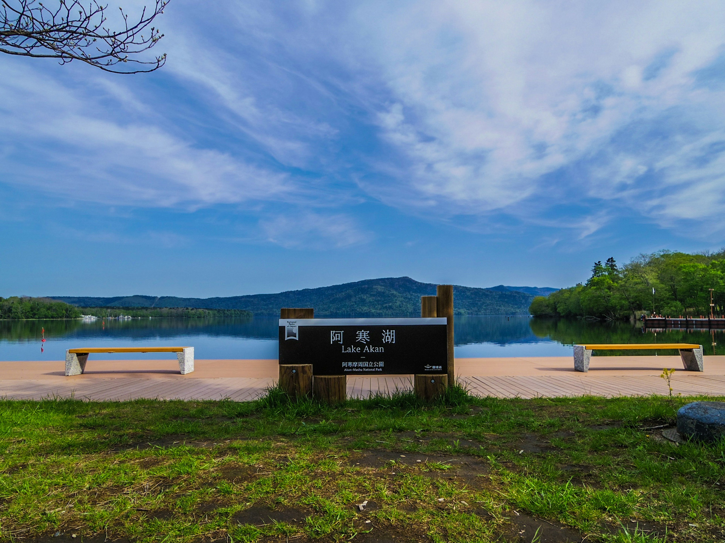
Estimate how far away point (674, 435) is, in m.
4.309
